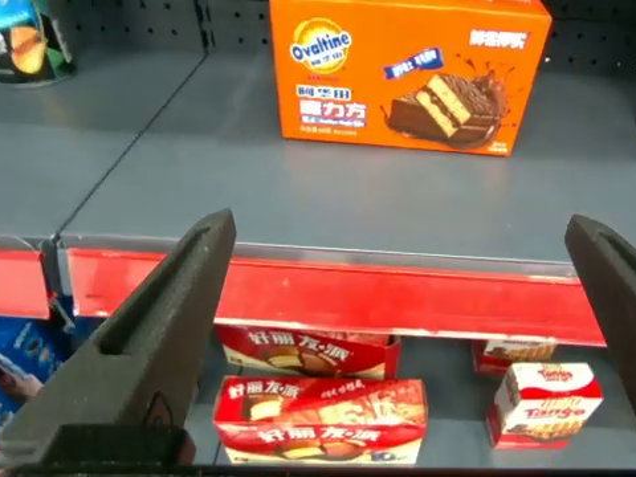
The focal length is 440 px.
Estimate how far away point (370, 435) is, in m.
0.477
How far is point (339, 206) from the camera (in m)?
0.290
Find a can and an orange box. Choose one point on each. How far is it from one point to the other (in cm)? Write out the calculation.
Can: at (11, 27), depth ≈ 35.2 cm
Orange box: at (406, 73), depth ≈ 31.6 cm
Offset across the image ≈ 32.2 cm
Depth offset = 35.2 - 31.6 = 3.6 cm
Straight-line distance = √(offset across the image² + depth offset²) = √(32.2² + 3.6²) = 32.4 cm
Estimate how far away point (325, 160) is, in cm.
33.1
